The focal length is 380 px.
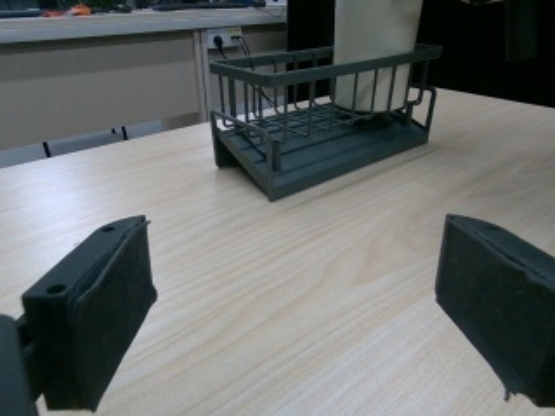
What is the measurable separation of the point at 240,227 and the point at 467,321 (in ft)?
0.689

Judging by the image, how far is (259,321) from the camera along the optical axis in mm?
204

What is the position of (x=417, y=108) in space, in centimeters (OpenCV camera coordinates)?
(21.1, -15.2, 57.6)

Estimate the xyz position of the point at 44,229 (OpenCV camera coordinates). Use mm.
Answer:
(-181, 17, 284)

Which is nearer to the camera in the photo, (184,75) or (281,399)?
(281,399)

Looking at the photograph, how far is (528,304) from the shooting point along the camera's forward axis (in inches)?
2.80

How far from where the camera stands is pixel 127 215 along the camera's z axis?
0.992 ft

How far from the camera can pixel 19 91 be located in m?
1.297

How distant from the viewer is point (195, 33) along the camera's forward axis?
1.567 metres

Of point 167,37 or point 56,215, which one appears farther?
point 167,37

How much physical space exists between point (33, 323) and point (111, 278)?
0.016m

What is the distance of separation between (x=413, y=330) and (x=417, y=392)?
37 mm

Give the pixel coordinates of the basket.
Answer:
(323,122)

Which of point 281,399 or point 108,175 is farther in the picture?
point 108,175

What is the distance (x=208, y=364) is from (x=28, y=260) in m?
0.159

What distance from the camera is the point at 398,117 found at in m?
0.441

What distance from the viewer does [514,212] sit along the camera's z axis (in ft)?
0.997

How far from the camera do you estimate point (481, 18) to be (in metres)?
1.116
